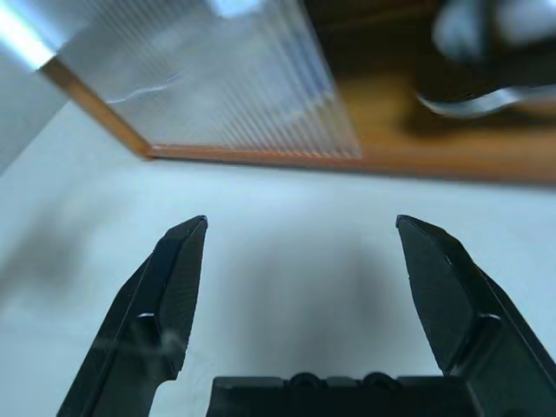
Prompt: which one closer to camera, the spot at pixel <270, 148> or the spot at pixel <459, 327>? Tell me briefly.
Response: The spot at pixel <459, 327> is in front.

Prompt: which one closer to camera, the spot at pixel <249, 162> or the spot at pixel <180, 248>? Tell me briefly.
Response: The spot at pixel <180, 248> is in front.

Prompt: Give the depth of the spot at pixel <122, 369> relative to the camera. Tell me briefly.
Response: Roughly 0.063 m.

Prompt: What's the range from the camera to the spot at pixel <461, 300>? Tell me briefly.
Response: Maybe 0.072 m.

